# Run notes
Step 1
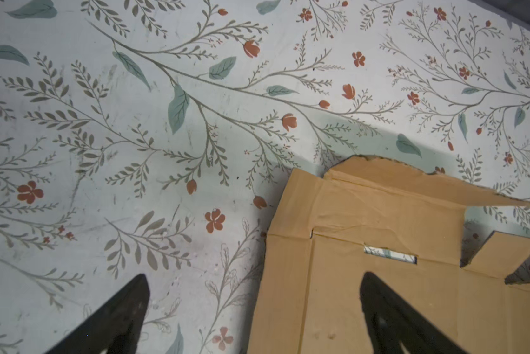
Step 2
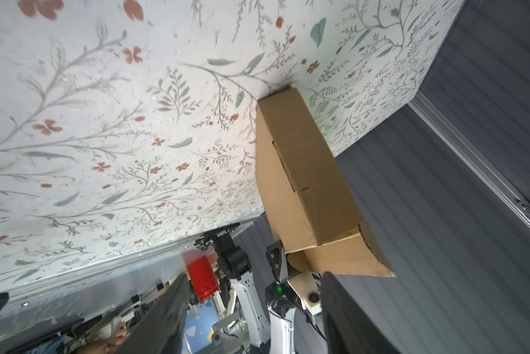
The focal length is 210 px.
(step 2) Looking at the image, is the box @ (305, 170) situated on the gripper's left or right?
right
